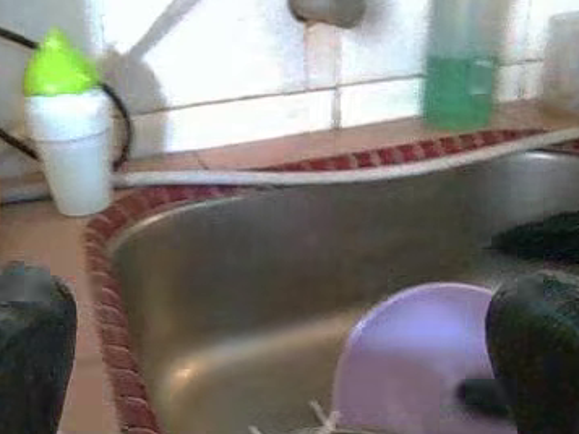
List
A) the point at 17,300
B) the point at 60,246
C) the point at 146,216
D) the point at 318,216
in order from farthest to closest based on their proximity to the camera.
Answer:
the point at 318,216, the point at 146,216, the point at 60,246, the point at 17,300

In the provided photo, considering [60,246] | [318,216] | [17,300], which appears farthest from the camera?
[318,216]

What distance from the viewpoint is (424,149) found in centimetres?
55.4

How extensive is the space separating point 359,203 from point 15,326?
0.457 meters

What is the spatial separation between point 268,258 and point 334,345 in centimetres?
9.1

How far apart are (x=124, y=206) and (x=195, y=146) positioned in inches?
4.86

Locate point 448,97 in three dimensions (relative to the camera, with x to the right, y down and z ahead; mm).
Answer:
(135, -101, 584)

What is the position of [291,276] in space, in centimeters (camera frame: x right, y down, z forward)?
(0.1, 4.8, 52.1)

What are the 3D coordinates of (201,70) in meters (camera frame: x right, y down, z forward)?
(-0.072, -0.119, 0.540)

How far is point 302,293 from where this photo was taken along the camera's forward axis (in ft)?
1.738

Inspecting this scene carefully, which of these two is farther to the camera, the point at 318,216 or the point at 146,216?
the point at 318,216

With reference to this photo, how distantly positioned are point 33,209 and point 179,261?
0.109 meters

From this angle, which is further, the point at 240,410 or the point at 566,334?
the point at 240,410

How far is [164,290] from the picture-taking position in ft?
1.505

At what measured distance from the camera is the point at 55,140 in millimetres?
408

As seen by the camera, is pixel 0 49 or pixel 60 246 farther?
pixel 0 49

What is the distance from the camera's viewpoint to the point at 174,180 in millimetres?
481

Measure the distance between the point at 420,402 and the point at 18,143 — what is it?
348 millimetres

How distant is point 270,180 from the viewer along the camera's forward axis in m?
0.496

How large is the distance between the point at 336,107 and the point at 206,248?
0.648ft

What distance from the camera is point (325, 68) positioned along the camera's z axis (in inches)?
22.98

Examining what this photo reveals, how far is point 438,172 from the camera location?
53.9 cm

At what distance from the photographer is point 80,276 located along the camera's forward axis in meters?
0.368
